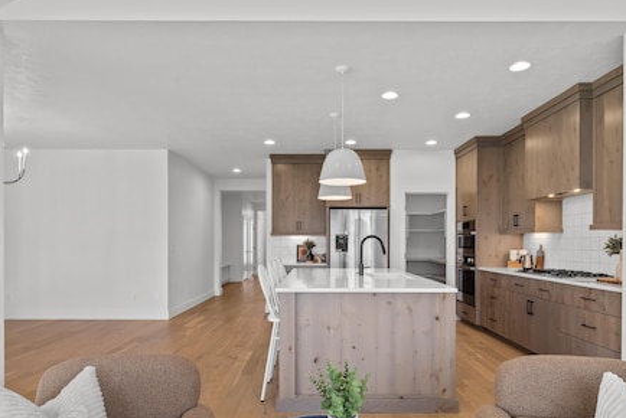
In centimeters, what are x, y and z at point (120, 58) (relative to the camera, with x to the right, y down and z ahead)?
(-150, -116, 334)

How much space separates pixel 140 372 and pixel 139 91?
3245 millimetres

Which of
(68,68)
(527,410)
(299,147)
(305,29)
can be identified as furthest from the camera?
(299,147)

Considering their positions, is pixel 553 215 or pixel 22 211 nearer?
pixel 553 215

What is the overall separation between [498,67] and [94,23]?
3.01 meters

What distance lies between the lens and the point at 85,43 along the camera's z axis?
3.11m

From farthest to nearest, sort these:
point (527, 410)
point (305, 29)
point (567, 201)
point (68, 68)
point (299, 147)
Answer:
point (299, 147) → point (567, 201) → point (68, 68) → point (305, 29) → point (527, 410)

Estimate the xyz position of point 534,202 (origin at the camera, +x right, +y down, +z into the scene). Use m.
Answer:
(2.65, -0.06, 4.91)

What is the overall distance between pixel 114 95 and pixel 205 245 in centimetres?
456

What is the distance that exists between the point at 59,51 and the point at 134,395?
2.86 metres

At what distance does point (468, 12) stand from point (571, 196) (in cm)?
295

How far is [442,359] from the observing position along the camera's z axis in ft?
9.52

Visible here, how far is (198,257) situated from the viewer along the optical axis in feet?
25.9

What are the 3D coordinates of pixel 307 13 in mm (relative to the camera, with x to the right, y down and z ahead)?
(-29, -1243, 2760)

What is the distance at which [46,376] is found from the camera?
4.89 ft

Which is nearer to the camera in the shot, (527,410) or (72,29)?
(527,410)

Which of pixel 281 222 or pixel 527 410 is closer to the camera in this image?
pixel 527 410

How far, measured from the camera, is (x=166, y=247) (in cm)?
629

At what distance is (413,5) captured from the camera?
275 cm

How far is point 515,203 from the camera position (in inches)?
208

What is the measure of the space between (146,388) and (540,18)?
3.07m

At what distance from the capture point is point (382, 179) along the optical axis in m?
6.42

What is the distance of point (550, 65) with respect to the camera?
11.2 ft
